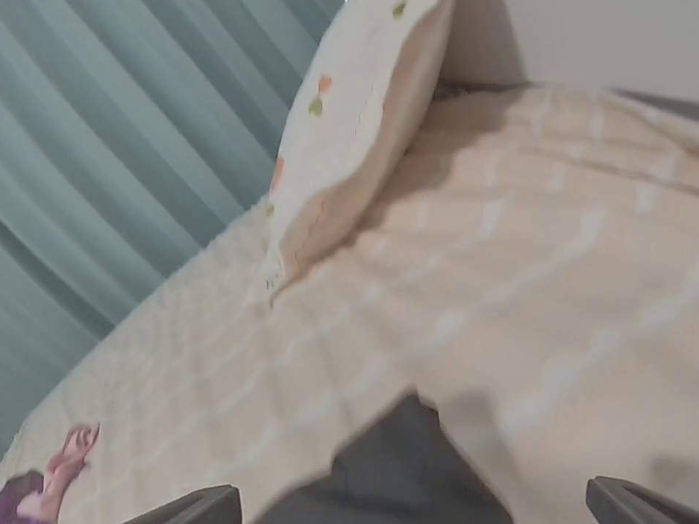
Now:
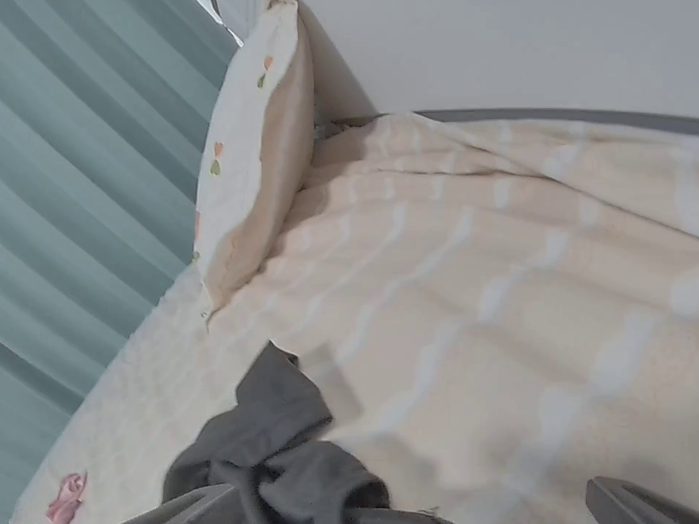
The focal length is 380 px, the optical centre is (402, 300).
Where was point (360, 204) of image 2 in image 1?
[510, 190]
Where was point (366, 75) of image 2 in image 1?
[533, 30]
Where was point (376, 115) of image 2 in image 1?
[525, 83]
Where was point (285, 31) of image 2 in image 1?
out of view
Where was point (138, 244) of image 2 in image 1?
[195, 180]
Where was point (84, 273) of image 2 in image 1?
[133, 200]
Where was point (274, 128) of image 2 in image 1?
[405, 70]
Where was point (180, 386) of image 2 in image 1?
[227, 370]
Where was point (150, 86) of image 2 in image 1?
[235, 16]
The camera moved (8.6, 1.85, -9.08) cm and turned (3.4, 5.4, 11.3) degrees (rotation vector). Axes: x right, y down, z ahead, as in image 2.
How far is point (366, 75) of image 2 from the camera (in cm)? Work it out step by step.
Same point in image 1: (533, 30)
Lens distortion: too large to triangulate
Estimated depth: about 40.9 cm
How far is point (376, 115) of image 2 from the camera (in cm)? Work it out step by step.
Same point in image 1: (525, 83)
Lens distortion: too large to triangulate
Estimated depth: about 50.0 cm
